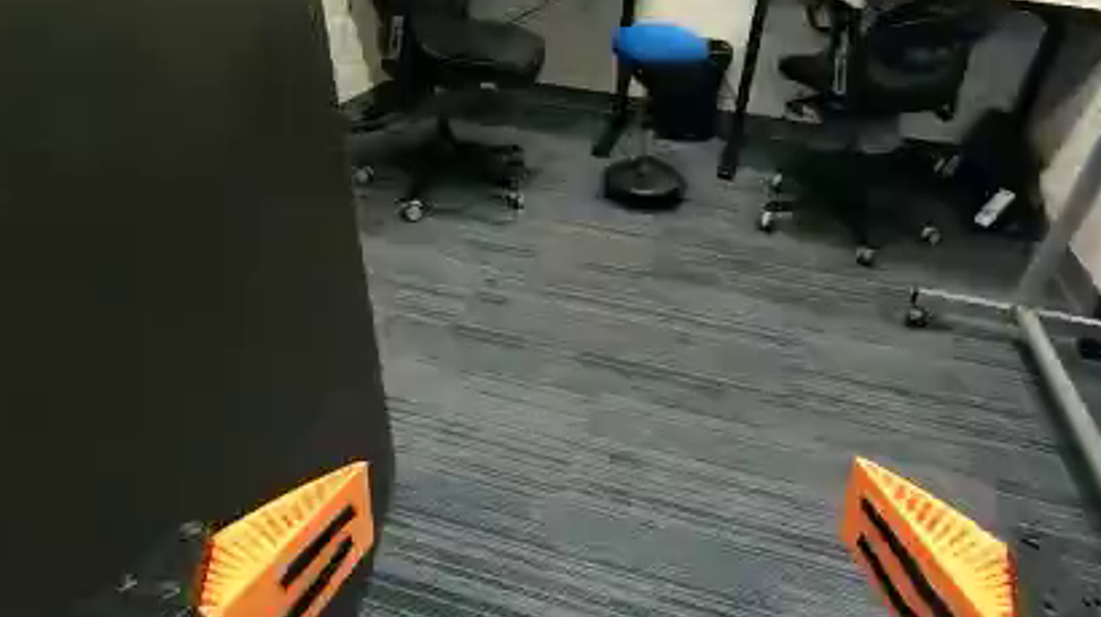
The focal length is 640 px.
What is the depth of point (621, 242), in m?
2.19
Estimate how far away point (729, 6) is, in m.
2.83
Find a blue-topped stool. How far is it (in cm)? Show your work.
Pixel: (688, 57)
Edge pixels: (661, 206), (673, 24)
Apparent size = √((673 − 661)² + (206 − 24)²) = 182 px
True size ≈ 60.8 cm
Distance = focal length × true size ÷ apparent size = 640 × 60.8 ÷ 182 = 213.8 cm
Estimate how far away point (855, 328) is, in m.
1.86
